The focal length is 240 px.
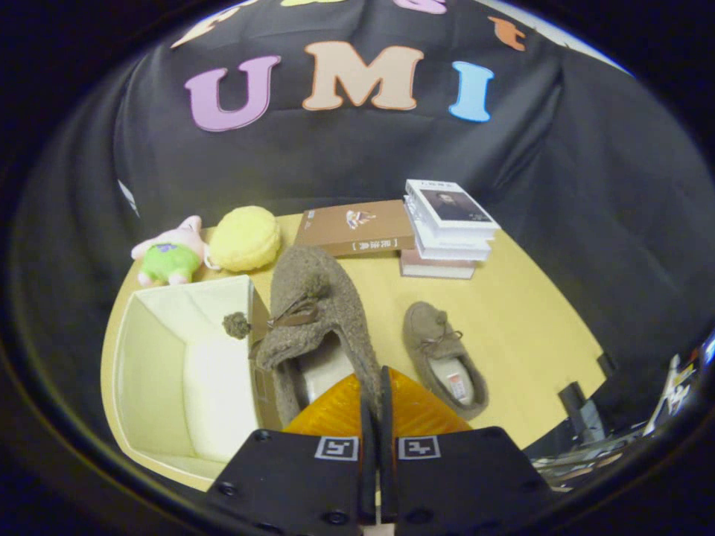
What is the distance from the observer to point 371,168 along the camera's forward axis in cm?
82.0

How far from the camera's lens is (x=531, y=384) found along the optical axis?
0.32 metres

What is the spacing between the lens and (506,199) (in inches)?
38.04

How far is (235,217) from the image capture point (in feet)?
1.65

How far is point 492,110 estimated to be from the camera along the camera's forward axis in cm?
63.3

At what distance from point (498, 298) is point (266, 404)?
1.636 feet

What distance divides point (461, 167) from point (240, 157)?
821 mm

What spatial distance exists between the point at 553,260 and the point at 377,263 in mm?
909

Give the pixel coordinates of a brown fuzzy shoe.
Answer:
(314, 320)

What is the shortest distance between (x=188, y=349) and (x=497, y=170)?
1.22m

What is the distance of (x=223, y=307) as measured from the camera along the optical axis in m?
0.29

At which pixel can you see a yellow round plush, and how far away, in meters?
(244,237), 0.461 meters

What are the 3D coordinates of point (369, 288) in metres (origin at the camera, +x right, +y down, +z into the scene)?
(0.025, 0.048, 0.500)

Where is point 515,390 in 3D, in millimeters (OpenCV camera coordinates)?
(278, 251, 314)

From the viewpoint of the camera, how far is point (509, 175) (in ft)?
2.84

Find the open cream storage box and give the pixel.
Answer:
[150,357]

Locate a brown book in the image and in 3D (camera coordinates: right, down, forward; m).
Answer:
(357,227), at (0.000, -0.109, 0.564)

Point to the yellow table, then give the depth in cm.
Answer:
(529, 327), 40.7 cm

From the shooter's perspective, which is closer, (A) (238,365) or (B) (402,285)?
(A) (238,365)

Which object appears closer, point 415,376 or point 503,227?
point 415,376

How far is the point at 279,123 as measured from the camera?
0.62 metres

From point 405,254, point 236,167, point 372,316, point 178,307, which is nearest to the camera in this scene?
point 178,307
